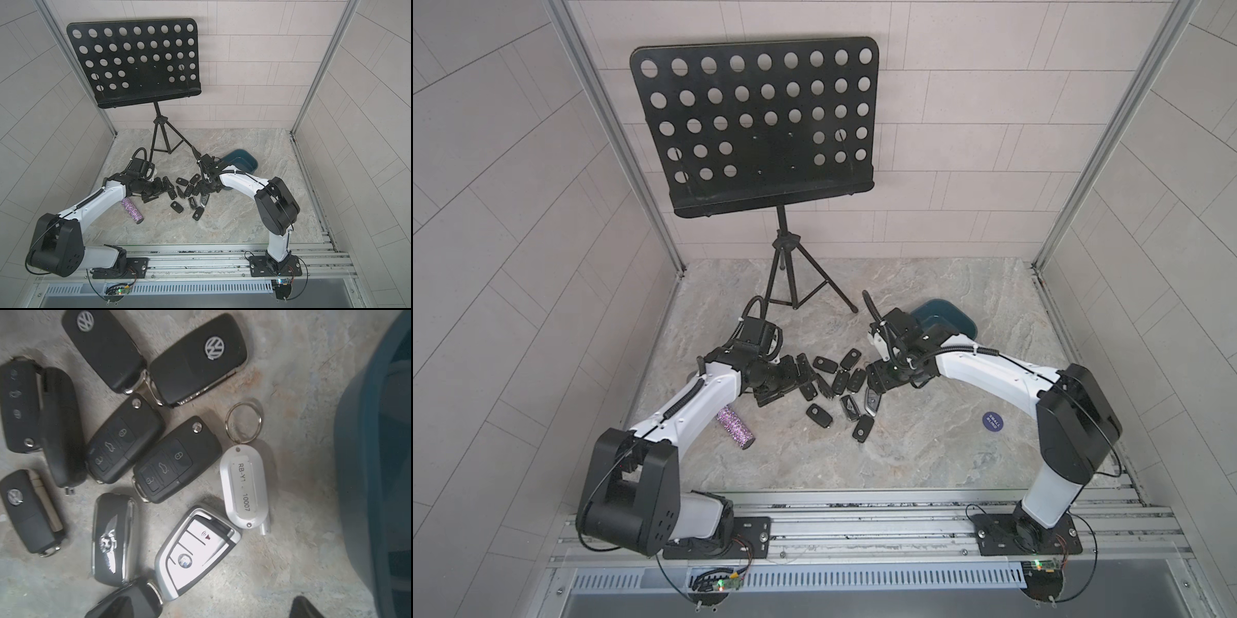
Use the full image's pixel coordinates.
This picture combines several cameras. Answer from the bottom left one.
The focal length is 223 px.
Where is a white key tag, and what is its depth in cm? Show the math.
Position in the image: (242, 489)
Opposite edges: (220, 471), (263, 467)
Size in pixels = sqrt((263 - 220)^2 + (471 - 467)^2) = 43 px
Actual size: about 3.0 cm
Depth = focal length * actual size / size in pixels = 223 * 3.0 / 43 = 15.6 cm
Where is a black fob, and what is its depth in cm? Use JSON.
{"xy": [141, 602], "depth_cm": 17.6}
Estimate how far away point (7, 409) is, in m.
0.173
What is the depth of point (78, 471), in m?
0.171
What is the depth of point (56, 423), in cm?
15.7
